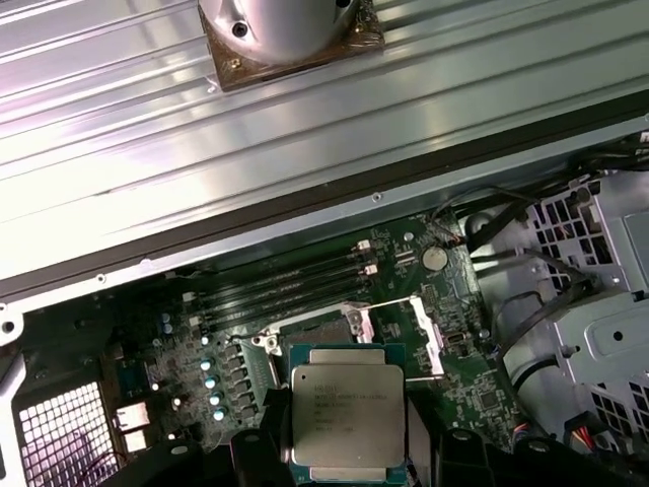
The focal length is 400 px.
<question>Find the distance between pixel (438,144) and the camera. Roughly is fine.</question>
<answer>37 centimetres</answer>
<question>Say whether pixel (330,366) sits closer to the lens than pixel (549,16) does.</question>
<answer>yes</answer>
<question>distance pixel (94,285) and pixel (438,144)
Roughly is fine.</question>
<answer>30 centimetres</answer>
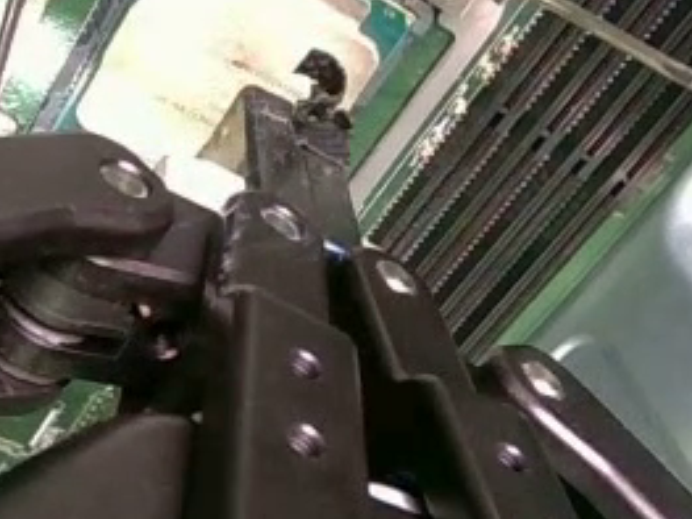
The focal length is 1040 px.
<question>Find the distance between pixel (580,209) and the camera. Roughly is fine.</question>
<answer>21 centimetres</answer>
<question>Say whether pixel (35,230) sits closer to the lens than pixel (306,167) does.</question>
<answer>yes</answer>
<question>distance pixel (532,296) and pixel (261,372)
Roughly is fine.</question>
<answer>14 centimetres</answer>
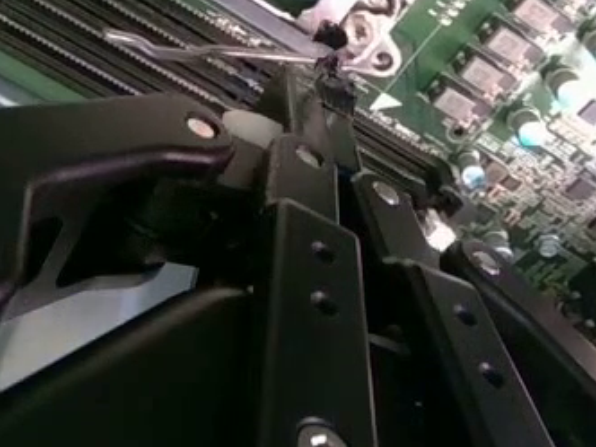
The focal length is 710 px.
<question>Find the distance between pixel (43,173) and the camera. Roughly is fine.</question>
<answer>8 centimetres</answer>
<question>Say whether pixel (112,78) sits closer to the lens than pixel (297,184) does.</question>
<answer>no</answer>
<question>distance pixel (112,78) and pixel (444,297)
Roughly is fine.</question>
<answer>13 centimetres</answer>
